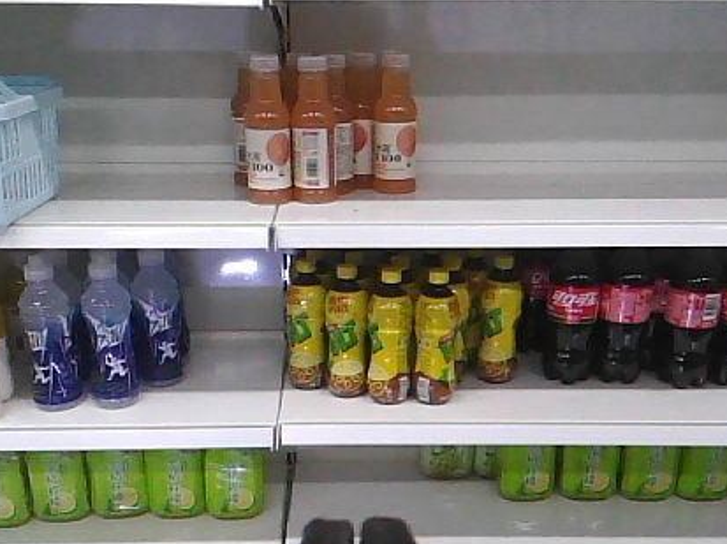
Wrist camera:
Would the coke at (690, 310) appear on the left or right if this photo were shown mirrored?

Left

Sweeping the gripper from the image's right edge toward its left edge, which object does it meet first, the yellow bottles at (395, 331) or the coke at (690, 310)?

The coke

